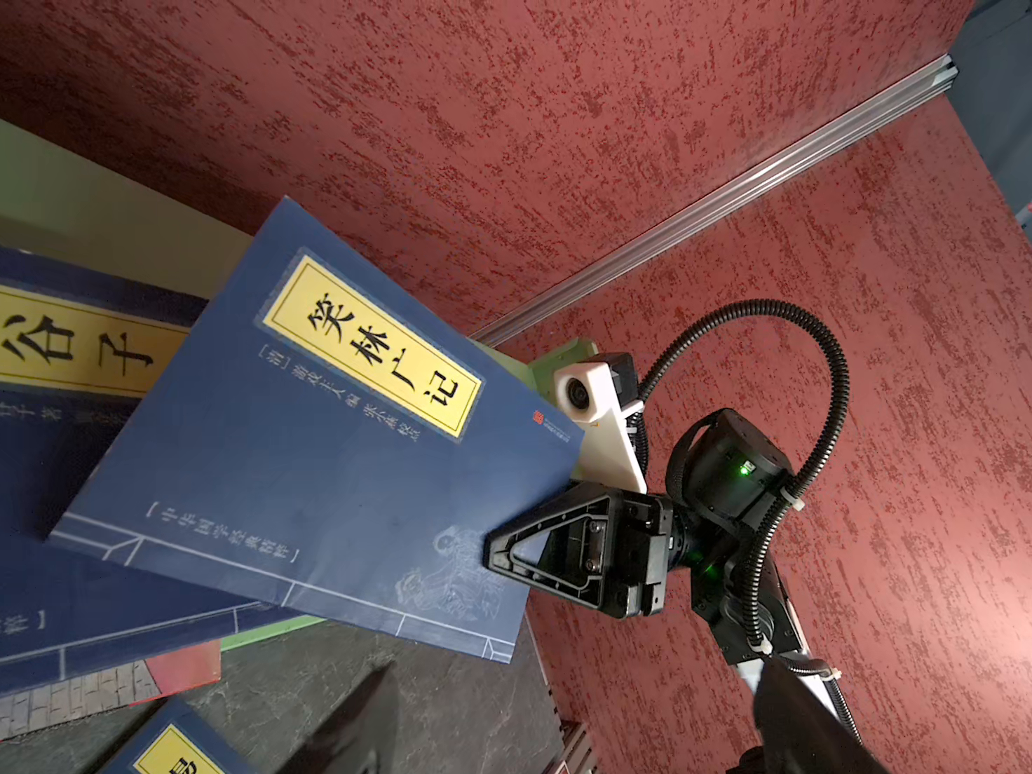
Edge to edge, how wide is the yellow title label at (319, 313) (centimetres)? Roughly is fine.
~3cm
